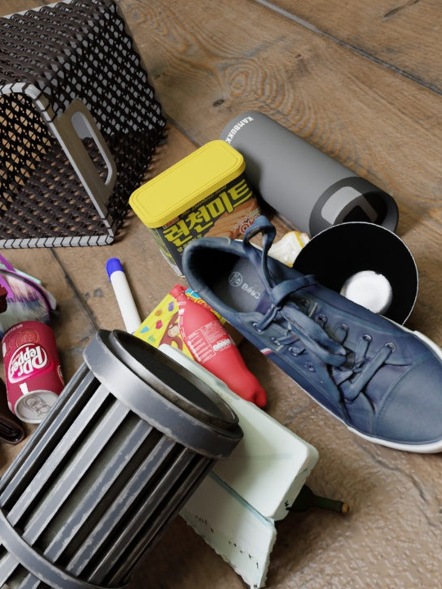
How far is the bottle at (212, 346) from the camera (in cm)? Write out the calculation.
Edges: (179, 285), (257, 406)
Real span across the line of sight ≈ 13.9 cm
Apparent span = √((257 − 179)² + (406 − 285)²) = 144 px
Focal length ≈ 750 px
Distance = focal length × real span ÷ apparent span = 750 × 13.9 ÷ 144 = 72.4 cm
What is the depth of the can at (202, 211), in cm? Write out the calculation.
Edges: (143, 224), (244, 158)
Real span across the line of sight ≈ 14.0 cm
Apparent span = √((244 − 143)² + (224 − 158)²) = 121 px
Distance = focal length × real span ÷ apparent span = 750 × 14.0 ÷ 121 = 86.8 cm
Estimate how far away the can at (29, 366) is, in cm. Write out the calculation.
Edges: (23, 321), (38, 424)
Real span across the line of sight ≈ 11.7 cm
Apparent span = √((38 − 23)² + (424 − 321)²) = 104 px
Distance = focal length × real span ÷ apparent span = 750 × 11.7 ÷ 104 = 84.4 cm
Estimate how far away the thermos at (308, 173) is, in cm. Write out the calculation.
Edges: (227, 123), (394, 231)
Real span across the line of sight ≈ 22.5 cm
Apparent span = √((394 − 227)² + (231 − 123)²) = 199 px
Distance = focal length × real span ÷ apparent span = 750 × 22.5 ÷ 199 = 84.8 cm
